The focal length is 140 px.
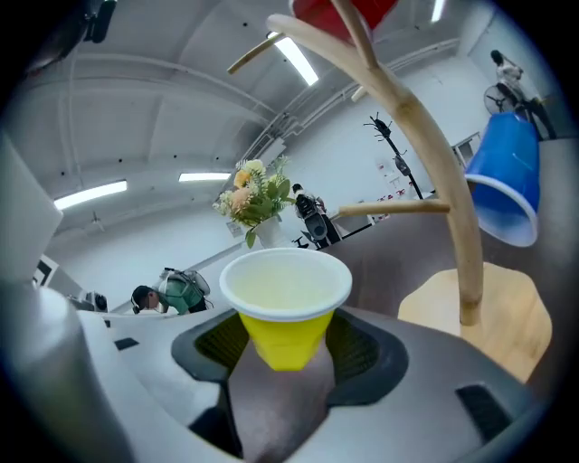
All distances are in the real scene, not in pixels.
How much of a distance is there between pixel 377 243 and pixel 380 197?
9.409ft

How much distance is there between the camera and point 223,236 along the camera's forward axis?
3.709m

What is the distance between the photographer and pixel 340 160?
8.910 ft

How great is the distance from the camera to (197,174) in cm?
216.9

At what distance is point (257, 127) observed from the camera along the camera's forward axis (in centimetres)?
266.1

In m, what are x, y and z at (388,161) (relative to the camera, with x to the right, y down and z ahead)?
(2.015, -1.531, 2.211)

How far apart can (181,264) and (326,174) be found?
393.7cm

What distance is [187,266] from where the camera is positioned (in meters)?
2.712

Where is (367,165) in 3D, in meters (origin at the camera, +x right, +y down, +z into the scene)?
(1.654, -1.494, 2.464)

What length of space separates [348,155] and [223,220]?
375.6 cm

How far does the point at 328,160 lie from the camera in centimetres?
284.8

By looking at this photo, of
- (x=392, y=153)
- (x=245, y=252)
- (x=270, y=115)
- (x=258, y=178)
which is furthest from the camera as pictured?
(x=245, y=252)

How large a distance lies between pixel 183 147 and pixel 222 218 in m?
2.230

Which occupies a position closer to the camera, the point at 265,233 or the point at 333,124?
the point at 265,233

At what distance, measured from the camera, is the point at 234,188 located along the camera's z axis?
404.5 cm

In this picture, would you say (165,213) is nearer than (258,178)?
No

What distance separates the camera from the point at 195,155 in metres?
2.348
